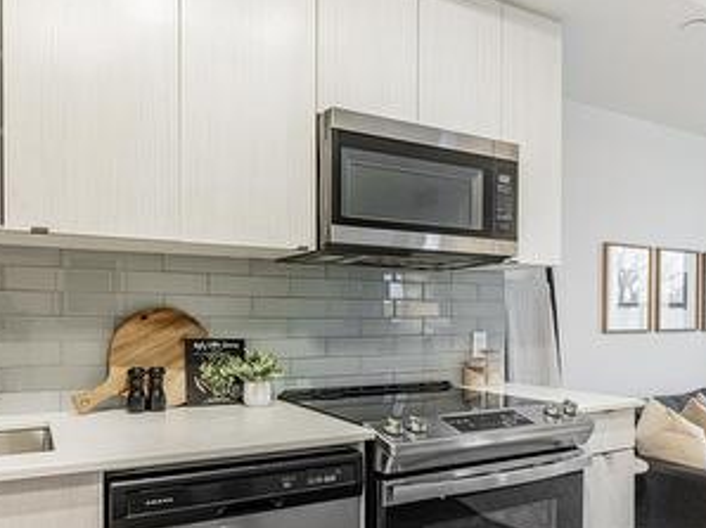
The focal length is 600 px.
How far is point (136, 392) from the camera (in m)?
2.037
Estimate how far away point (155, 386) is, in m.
2.064
